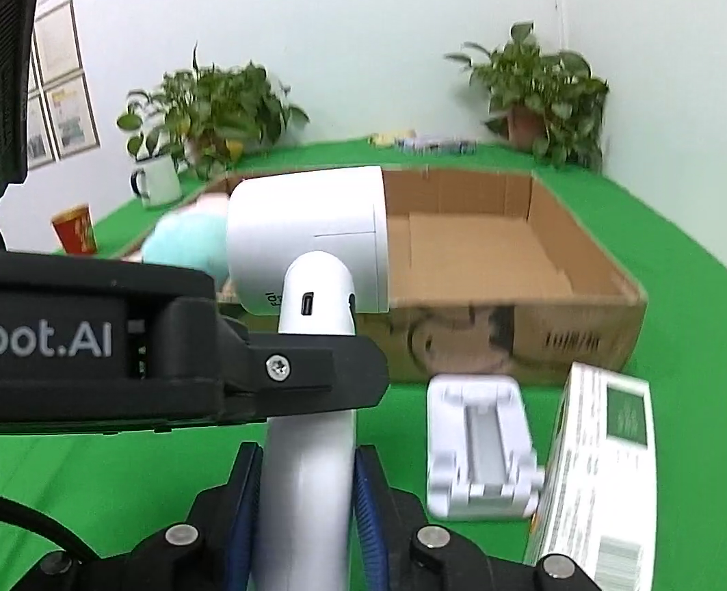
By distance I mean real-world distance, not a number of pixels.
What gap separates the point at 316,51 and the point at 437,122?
1.560ft

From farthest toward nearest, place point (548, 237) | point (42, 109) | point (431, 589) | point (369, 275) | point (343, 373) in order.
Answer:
point (42, 109)
point (548, 237)
point (369, 275)
point (343, 373)
point (431, 589)

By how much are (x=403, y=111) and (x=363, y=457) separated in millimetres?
1417

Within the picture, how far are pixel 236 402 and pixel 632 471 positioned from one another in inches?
8.60

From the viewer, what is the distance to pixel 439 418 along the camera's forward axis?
0.848ft

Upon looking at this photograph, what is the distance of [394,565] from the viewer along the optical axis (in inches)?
2.76

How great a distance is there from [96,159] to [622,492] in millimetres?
1820

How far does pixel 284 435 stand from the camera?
106 mm

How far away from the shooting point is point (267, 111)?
1228 mm

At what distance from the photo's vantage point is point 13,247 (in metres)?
1.53

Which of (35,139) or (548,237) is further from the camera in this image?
(35,139)

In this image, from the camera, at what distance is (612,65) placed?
2.882ft

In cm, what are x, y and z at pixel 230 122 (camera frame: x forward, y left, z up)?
(106.2, 35.5, 49.3)

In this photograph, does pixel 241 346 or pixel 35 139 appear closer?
pixel 241 346

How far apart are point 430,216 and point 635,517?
496 millimetres

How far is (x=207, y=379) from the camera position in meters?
0.06

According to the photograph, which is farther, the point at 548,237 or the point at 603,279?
the point at 548,237

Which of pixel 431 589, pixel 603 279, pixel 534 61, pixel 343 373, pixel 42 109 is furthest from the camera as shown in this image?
pixel 42 109

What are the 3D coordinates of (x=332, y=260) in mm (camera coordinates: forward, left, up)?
(136, 10, 11)

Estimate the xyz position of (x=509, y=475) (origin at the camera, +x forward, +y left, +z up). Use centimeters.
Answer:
(20.9, -8.4, -9.8)

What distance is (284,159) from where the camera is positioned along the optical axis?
3.803 ft

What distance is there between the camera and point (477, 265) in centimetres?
45.9

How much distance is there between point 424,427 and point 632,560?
0.16 m
